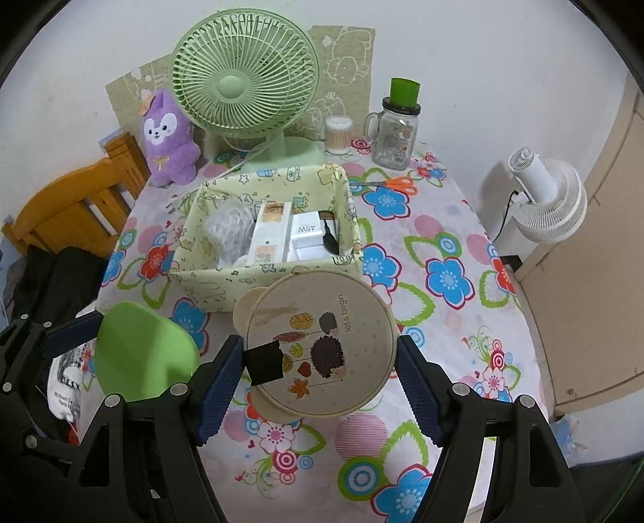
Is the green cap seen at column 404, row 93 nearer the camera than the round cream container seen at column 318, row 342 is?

no

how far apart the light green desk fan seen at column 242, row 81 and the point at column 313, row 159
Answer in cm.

approx 24.0cm

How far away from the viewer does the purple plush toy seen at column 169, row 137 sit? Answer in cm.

Approximately 37.1cm.

